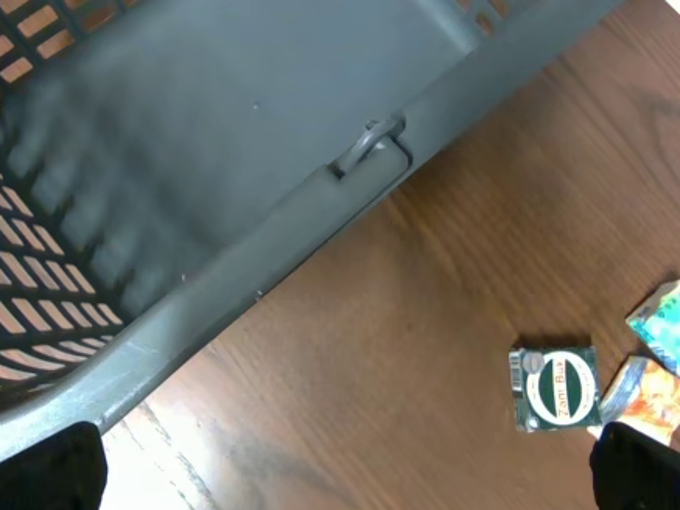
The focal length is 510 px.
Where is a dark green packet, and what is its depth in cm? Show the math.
Pixel: (553, 373)
Edges: (512, 391), (597, 383)
Apparent size = √((597 - 512)² + (391 - 383)²) = 85 px
Actual size ≈ 6.7 cm
Distance from the camera = focal length · actual size / apparent size = 510 · 6.7 / 85 = 40.2 cm
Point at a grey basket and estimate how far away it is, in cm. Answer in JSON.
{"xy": [97, 190], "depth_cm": 37.3}
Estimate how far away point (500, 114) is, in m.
0.447
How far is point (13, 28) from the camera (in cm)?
33.1
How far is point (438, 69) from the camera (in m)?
0.408
